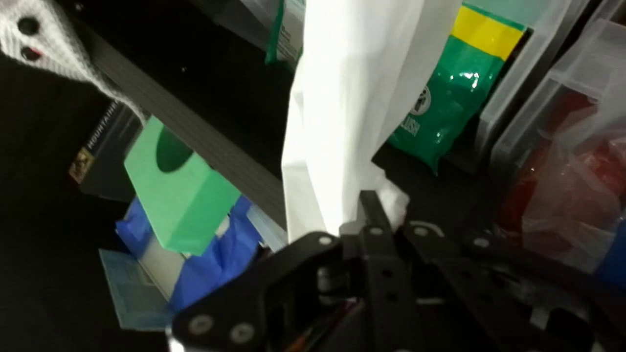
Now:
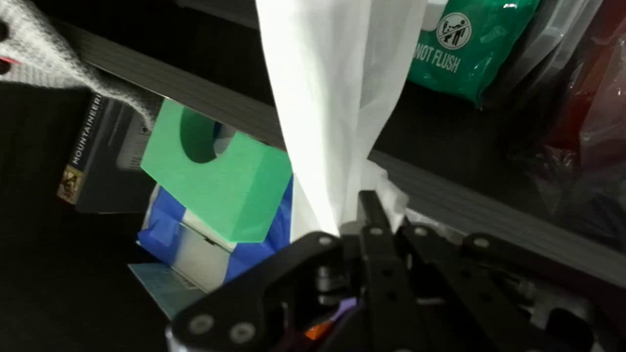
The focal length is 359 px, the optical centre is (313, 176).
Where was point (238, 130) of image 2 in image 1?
[195, 151]
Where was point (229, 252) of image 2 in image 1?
[184, 258]
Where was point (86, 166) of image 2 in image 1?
[97, 152]
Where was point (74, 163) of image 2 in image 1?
[89, 147]
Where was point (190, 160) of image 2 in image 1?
[157, 168]
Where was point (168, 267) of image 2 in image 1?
[135, 260]
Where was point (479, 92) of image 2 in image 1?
[435, 158]
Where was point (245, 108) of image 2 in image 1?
[203, 134]
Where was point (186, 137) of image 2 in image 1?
[159, 149]
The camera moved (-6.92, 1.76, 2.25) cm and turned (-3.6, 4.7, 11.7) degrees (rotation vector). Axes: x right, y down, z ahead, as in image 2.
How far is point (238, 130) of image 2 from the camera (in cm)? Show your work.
In image 1: (195, 151)
Lens distortion: small
With the camera's turn undone = (195, 151) rotated by (3.6, -4.7, -11.7) degrees = (156, 156)
Parallax in x = 156 - 238 = -82 px
Pixels from centre = 156 - 313 = -157 px
Depth = (focal length · move right - pixels from centre · move ahead) / parallax = (359 · (-6.92) - (-157) · 2.25) / (-82) = (-2484.28 - (-353.25)) / (-82) = -2131.03 / (-82) = 26.0 cm
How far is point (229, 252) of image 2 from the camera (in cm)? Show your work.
In image 1: (184, 258)
Lens distortion: small
With the camera's turn undone = (184, 258) rotated by (3.6, -4.7, -11.7) degrees = (170, 265)
Parallax in x = 170 - 229 = -59 px
Pixels from centre = 170 - 313 = -143 px
Depth = (focal length · move right - pixels from centre · move ahead) / parallax = (359 · (-6.92) - (-143) · 2.25) / (-59) = (-2484.28 - (-321.75)) / (-59) = -2162.53 / (-59) = 36.7 cm
